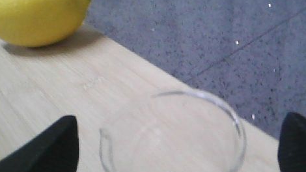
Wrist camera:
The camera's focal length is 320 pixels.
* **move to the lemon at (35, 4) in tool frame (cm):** left 11.1, up 1.7, forward 14.3
